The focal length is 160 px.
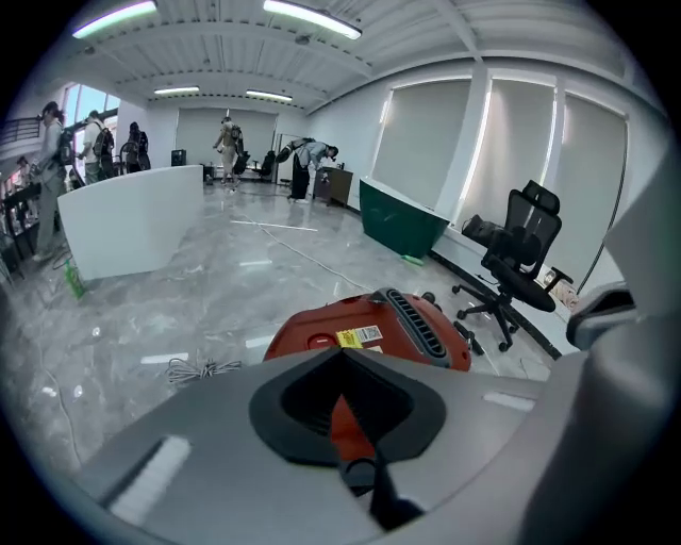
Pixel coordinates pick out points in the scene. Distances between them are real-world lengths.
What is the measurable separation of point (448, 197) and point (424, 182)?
1.742 feet

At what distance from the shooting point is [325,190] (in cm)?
324.5

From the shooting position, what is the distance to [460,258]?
5.205 feet

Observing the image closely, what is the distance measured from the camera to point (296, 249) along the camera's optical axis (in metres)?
1.244

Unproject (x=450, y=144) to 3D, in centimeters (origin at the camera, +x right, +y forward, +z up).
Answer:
(145.0, 154.3, 168.5)

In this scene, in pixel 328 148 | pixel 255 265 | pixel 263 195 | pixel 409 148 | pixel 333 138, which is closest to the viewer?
pixel 255 265

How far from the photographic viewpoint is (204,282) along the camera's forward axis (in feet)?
2.335

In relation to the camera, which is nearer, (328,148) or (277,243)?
(277,243)

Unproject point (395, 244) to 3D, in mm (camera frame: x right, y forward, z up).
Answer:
(597, 1707, 294)

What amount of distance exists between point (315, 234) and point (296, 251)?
472 mm

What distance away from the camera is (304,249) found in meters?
1.281

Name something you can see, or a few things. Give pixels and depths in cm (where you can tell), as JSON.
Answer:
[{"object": "white counter", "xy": [129, 217]}, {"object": "vacuum cleaner", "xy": [368, 329], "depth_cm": 19.4}, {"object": "black office chair", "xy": [517, 262]}, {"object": "green bin", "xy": [398, 217], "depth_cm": 154.8}]

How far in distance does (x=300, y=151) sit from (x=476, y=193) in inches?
106.60

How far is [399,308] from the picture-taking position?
184 mm

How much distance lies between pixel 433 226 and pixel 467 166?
0.972 metres

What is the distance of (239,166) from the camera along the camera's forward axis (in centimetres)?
439.8

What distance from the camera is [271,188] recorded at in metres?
3.952

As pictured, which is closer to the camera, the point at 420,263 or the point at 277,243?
the point at 277,243
